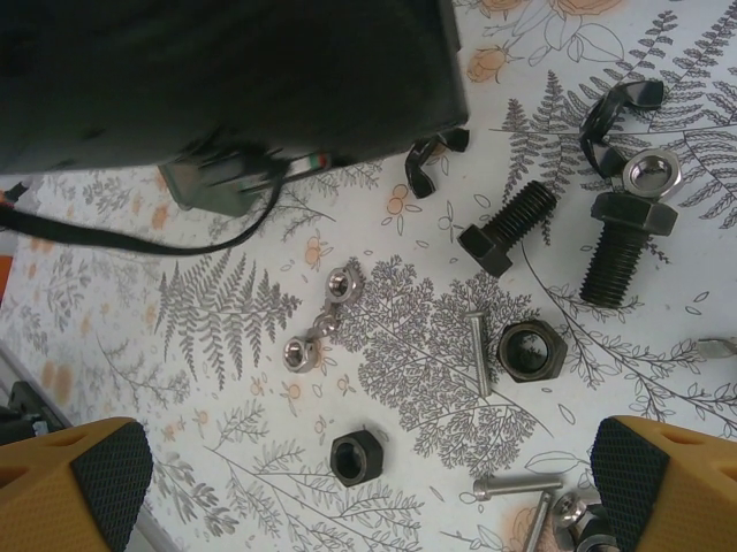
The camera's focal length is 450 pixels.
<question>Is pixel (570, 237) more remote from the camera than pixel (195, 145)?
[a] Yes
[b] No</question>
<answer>a</answer>
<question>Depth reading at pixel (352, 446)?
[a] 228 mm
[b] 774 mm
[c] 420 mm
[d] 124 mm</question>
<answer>a</answer>
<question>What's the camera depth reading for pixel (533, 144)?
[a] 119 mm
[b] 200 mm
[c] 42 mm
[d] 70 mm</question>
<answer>b</answer>
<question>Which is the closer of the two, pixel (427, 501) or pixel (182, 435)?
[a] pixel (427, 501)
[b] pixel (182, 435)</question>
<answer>a</answer>
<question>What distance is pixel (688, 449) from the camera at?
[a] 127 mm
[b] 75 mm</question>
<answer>b</answer>
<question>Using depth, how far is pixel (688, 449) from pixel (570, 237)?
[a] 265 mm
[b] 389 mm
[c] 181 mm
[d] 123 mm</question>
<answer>d</answer>
